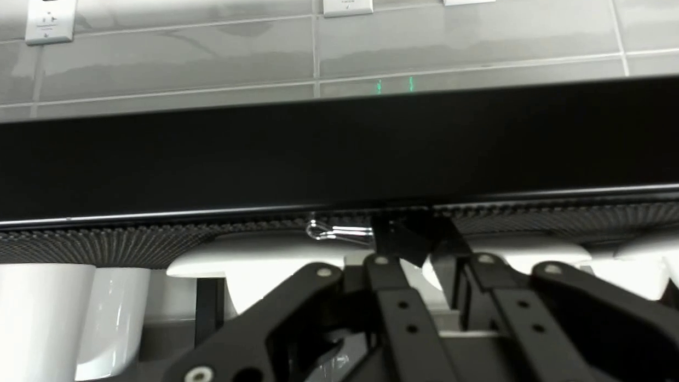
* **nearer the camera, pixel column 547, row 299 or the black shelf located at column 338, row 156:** pixel column 547, row 299
